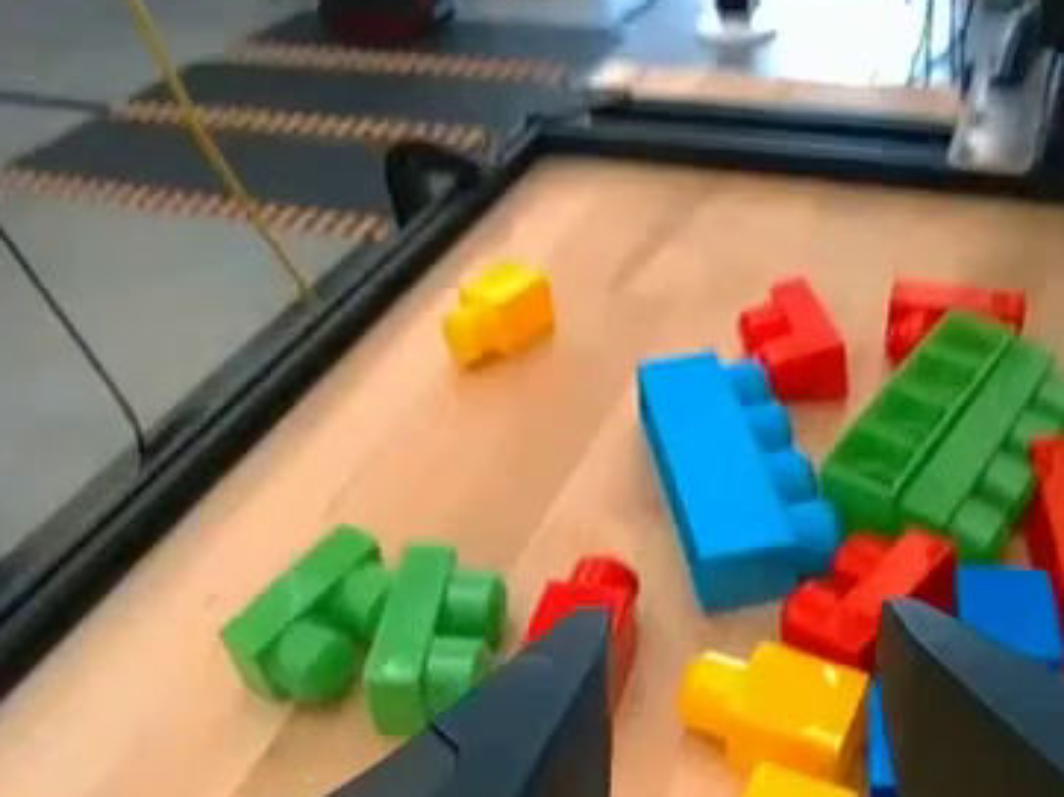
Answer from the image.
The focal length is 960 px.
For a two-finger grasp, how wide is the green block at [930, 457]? roughly 0.073 metres
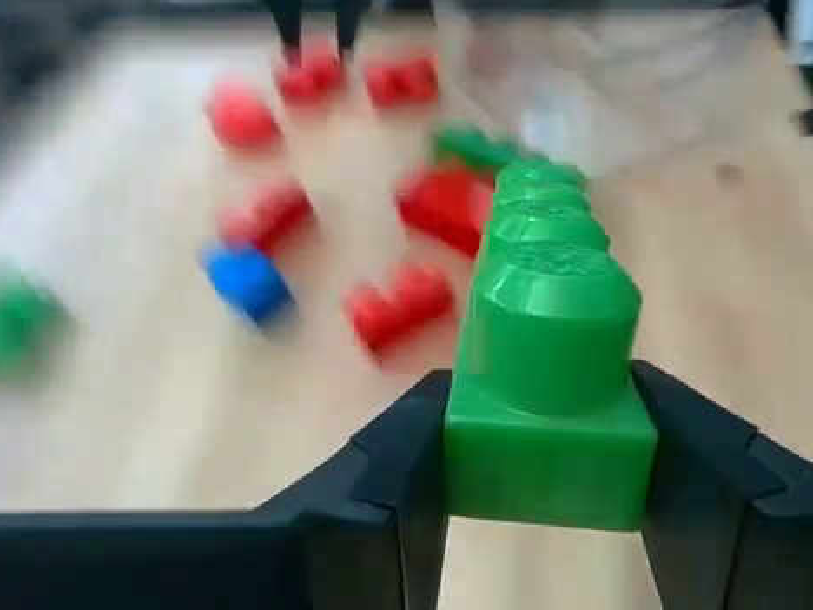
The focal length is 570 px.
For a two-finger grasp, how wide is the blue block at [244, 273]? roughly 0.036 metres
